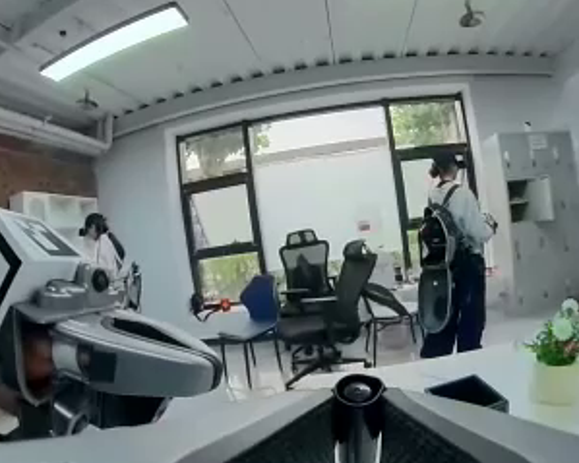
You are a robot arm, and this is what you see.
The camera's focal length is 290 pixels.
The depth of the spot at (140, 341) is 0.6 ft.
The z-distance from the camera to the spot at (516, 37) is 7.1 ft.
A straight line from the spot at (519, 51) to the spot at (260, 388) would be 14.3 ft long.
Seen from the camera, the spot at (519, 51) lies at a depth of 7.8 ft.
